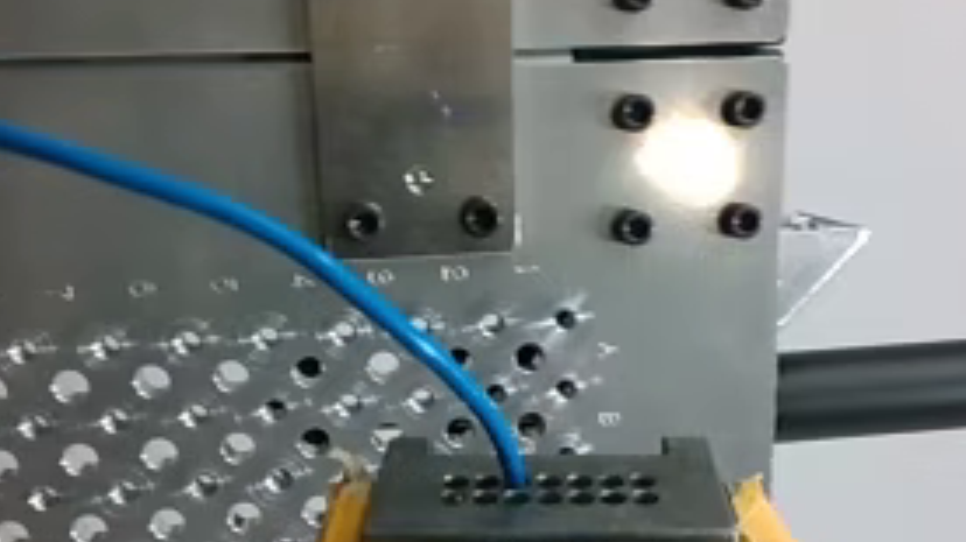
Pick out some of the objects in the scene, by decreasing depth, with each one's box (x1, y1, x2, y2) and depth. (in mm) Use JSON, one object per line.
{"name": "clear plastic piece", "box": [777, 213, 872, 329], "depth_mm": 311}
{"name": "black screw", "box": [718, 203, 763, 241], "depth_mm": 289}
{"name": "black screw", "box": [612, 210, 654, 245], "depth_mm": 283}
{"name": "black screw", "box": [721, 91, 766, 129], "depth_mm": 281}
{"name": "black screw", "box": [612, 94, 654, 133], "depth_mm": 278}
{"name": "black screw", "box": [458, 196, 500, 238], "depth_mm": 274}
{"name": "black screw", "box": [343, 203, 385, 241], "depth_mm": 271}

